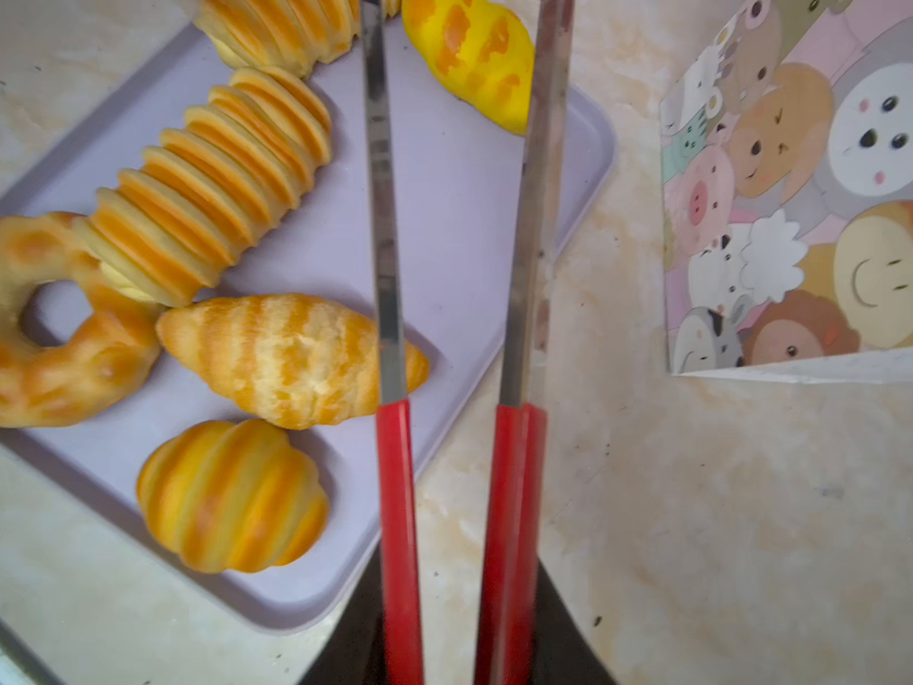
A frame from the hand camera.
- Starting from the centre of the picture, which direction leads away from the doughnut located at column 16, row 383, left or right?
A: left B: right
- B
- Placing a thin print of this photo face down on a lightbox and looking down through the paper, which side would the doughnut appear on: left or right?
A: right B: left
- A
